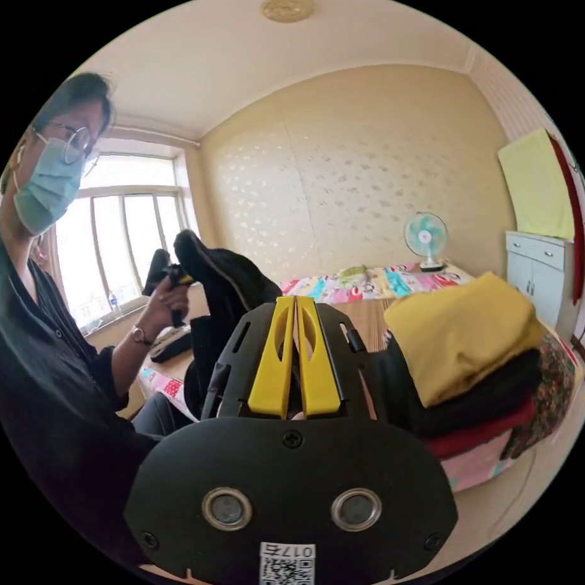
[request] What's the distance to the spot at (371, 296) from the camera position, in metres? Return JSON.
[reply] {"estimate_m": 1.15}
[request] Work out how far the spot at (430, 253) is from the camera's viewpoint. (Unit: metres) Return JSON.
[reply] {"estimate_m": 1.35}
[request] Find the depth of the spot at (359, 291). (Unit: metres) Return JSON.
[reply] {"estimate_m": 1.28}
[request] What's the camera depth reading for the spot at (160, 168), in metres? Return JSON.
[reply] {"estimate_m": 1.83}
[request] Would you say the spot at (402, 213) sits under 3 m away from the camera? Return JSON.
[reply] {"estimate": true}
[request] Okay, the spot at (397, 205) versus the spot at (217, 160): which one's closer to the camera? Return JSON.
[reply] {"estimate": "spot at (397, 205)"}
